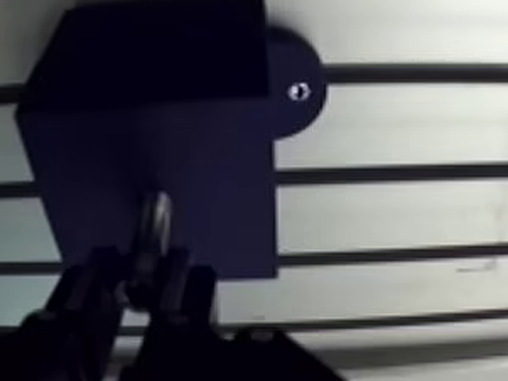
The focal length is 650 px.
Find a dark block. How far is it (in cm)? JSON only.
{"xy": [144, 120], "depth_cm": 17.9}
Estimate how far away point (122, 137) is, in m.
0.18
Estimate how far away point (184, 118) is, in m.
0.18
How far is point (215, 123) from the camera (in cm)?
18.0
